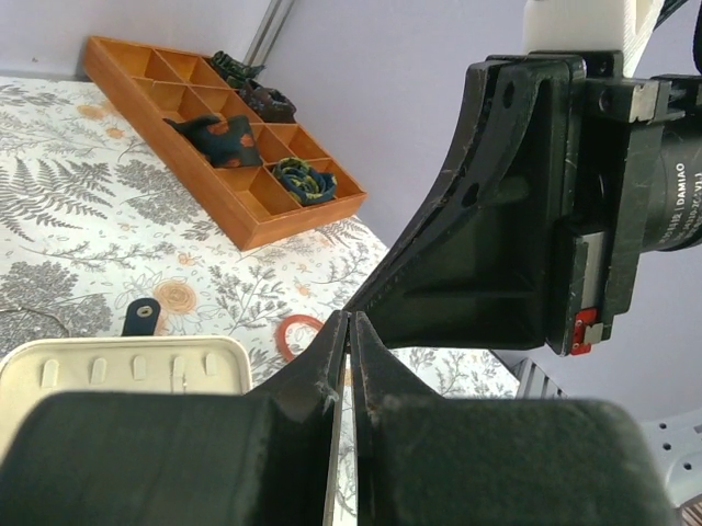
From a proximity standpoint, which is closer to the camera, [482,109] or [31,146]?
[482,109]

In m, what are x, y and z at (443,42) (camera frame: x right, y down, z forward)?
(0.137, -0.346, 0.645)

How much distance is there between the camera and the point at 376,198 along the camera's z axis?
77.2 cm

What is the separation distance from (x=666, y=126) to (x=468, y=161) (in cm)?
6.5

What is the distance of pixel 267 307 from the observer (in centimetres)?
46.9

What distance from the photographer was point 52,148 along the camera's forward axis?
0.45 meters

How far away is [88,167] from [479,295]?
1.516 feet

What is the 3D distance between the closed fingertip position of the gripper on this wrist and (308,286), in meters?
0.39

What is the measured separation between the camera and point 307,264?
1.843ft

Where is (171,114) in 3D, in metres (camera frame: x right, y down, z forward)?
(-0.259, -0.220, 0.603)

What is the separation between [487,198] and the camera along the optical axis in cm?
13.9

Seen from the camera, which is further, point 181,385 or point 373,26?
point 373,26

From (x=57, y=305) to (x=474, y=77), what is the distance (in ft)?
1.16

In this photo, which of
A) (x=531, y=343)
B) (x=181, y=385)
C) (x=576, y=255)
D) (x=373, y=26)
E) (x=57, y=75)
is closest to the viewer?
(x=576, y=255)

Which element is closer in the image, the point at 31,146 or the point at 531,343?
the point at 531,343

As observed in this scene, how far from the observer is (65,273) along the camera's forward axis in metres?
0.36

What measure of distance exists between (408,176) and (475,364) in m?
0.33

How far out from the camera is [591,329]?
0.484 ft

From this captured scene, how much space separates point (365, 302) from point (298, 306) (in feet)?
1.12

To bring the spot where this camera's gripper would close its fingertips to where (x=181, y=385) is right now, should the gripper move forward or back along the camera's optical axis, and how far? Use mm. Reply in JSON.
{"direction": "forward", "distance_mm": 164}

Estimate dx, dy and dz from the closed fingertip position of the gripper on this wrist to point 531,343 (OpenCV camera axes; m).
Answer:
(0.072, 0.010, 0.013)

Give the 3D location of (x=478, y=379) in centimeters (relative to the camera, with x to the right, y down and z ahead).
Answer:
(17.9, 15.9, 61.0)

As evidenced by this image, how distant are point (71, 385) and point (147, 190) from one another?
0.28 metres

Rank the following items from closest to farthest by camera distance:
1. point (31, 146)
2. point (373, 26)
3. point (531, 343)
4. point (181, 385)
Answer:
point (531, 343)
point (181, 385)
point (31, 146)
point (373, 26)

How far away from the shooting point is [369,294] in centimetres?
16.8

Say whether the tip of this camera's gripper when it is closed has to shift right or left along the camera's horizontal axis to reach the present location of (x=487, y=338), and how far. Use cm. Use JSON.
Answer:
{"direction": "right", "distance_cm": 5.7}

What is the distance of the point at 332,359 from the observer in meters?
0.10
